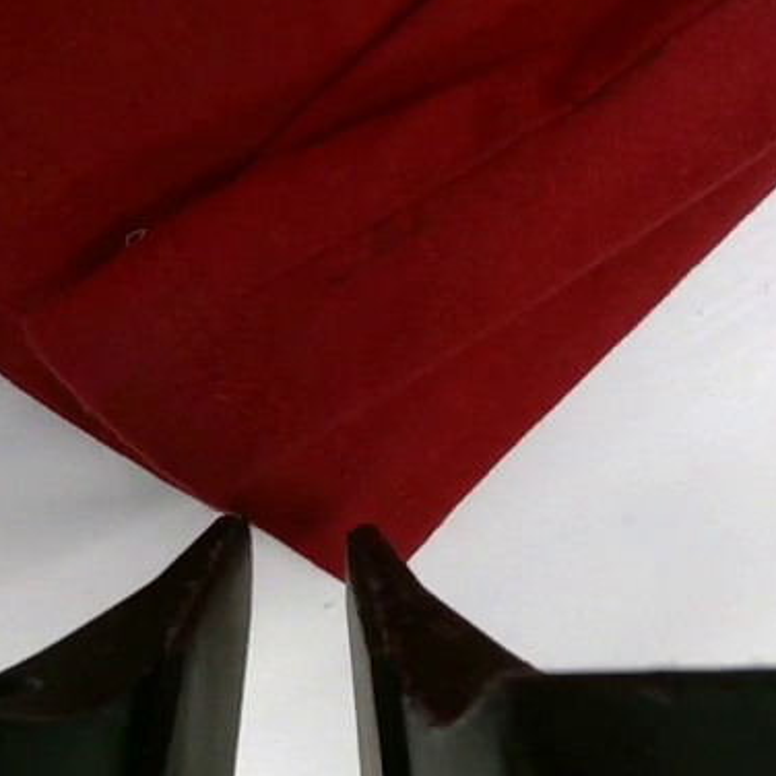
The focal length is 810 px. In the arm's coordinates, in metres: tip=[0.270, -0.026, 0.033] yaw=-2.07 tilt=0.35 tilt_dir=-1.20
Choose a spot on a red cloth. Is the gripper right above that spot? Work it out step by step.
Red cloth: at (413, 166)
Going straight down, the gripper lands at: (288, 496)
Offset right in the image ~ 0.021 m
Offset up in the image ~ 0.063 m
Image right, in the arm's axes = (cos(yaw), sin(yaw)) = (cos(-2.07), sin(-2.07)) = (-0.479, -0.878)
Image up, in the arm's axes = (-sin(yaw), cos(yaw)) = (0.878, -0.479)
Move = offset right * image right + offset up * image up = 0.021 * (-0.479, -0.878) + 0.063 * (0.878, -0.479) = (0.045, -0.049) m
Goal = tip + move = (0.270, -0.026) + (0.045, -0.049) = (0.315, -0.075) m
Distance to move = sqrt(0.045**2 + (-0.049)**2) = 0.067 m
Lined up (within 0.02 m)? 0.067 >= 0.02, so no
